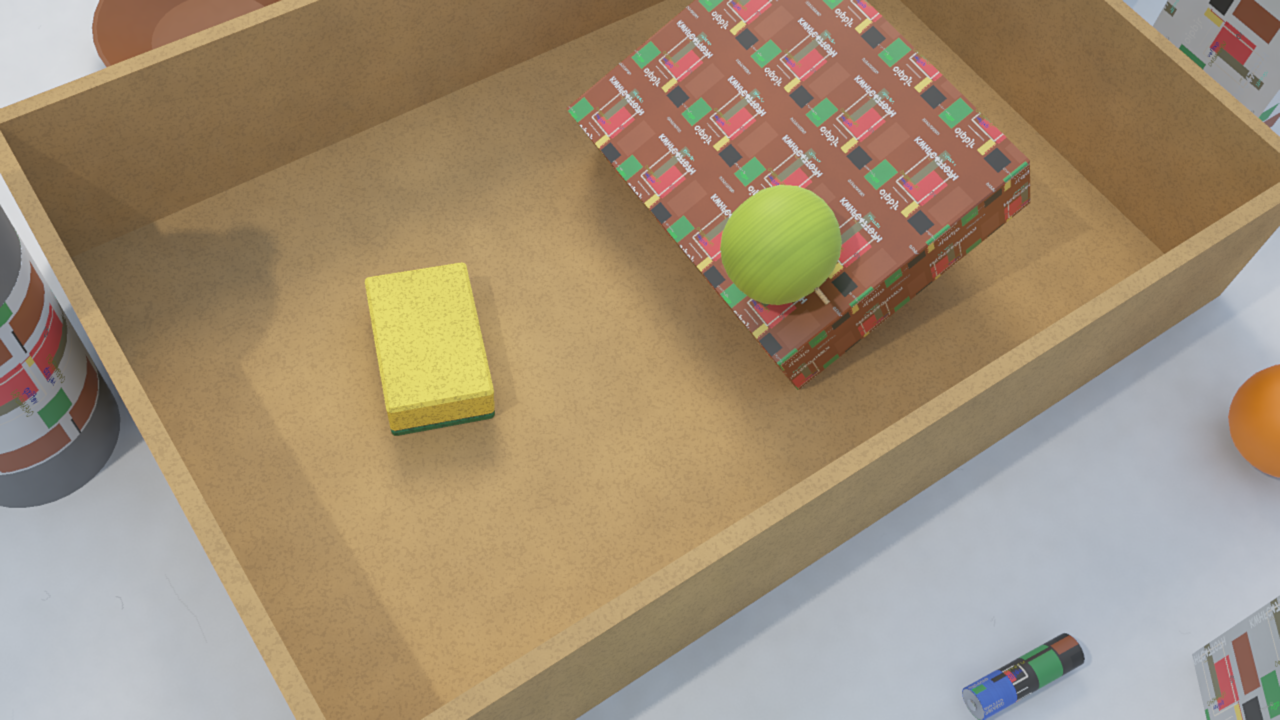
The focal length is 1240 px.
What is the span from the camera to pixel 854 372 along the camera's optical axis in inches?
28.81

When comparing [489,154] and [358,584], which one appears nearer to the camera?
[358,584]

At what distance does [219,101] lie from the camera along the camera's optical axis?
70.6 centimetres

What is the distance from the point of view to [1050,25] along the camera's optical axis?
78.7 cm

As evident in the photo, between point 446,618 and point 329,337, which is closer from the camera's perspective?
point 446,618

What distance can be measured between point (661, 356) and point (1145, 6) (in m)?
0.486

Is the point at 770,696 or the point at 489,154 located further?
the point at 489,154

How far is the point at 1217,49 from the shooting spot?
0.802 metres

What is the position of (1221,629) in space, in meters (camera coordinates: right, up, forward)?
(0.315, -0.146, 0.669)

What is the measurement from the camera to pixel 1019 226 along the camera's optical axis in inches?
31.42

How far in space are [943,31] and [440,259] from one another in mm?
396

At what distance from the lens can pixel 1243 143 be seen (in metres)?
0.706

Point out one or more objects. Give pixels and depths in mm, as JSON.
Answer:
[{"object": "box", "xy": [818, 132], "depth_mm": 697}, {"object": "battery", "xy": [1023, 676], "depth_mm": 628}]

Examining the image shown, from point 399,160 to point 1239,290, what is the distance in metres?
0.542

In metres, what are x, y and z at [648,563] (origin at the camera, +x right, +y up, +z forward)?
(0.005, -0.109, 0.660)

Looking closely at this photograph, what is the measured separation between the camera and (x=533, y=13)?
2.648 ft

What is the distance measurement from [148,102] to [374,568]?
283mm

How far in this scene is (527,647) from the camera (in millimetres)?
632
